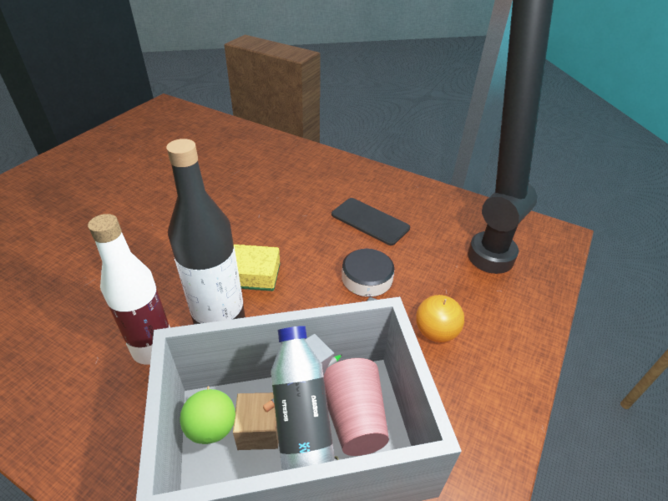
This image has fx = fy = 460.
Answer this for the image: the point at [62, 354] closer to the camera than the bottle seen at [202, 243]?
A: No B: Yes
A
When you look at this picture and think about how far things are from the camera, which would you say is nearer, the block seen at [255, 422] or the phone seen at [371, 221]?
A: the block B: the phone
A
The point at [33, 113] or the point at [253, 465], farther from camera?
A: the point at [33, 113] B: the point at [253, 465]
A
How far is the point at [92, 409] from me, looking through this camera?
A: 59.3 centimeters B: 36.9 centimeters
A
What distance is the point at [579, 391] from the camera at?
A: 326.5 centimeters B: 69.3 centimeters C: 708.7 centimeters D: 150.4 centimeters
D
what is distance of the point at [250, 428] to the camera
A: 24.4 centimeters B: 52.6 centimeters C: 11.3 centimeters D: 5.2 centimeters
B
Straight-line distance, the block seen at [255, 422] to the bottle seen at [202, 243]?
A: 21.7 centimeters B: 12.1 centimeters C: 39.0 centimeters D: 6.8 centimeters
A
